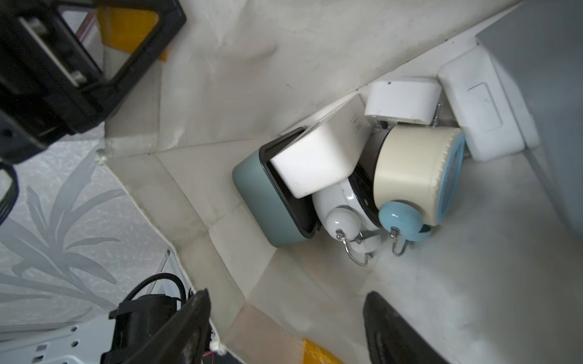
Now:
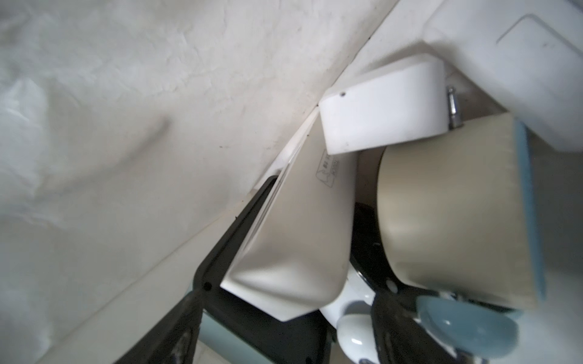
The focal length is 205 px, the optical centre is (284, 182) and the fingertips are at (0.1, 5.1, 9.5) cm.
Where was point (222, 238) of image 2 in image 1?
[271, 142]
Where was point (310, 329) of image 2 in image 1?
[308, 217]
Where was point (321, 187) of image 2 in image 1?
[349, 130]
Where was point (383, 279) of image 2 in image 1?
[362, 198]
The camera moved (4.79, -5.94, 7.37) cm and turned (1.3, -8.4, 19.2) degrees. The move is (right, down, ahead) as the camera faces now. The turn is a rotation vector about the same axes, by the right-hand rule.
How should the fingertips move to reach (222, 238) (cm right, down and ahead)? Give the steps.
Same point in image 1: (271, 142)
Lens distortion: small, but non-square pixels can throw off triangulation
Depth by eye ≈ 13.8 cm
Right of the camera ≈ -4.2 cm
Down from the camera ≈ 3.5 cm
Offset = (right, down, depth) − fingertips = (-4.2, 3.5, 13.8) − (0.1, 5.1, 9.5) = (-4.3, -1.6, 4.3) cm
Between the fingers? no
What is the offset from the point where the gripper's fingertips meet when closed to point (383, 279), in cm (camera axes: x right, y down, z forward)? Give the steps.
Same point in image 1: (362, 198)
Lens distortion: small
Corrected for the turn = (362, 198) rotated by (-1.3, 8.4, -19.2) degrees = (400, 170)
Disparity in y = 170 − 279 = -109 px
Pixels from centre = 170 − 182 = -12 px
Depth = (focal length × move down − pixels from centre × move ahead) ÷ disparity = (205 × (-5.94) − (-12) × 7.37) ÷ (-109) = (-1217.7 − (-88.44)) ÷ (-109) = -1129.26 ÷ (-109) = 10.4 cm
Right of the camera ≈ 5.0 cm
Down from the camera ≈ 4.6 cm
Offset = (right, down, depth) − fingertips = (5.0, 4.6, 10.4) − (0.1, 5.1, 9.5) = (4.9, -0.5, 0.9) cm
Between the fingers? maybe
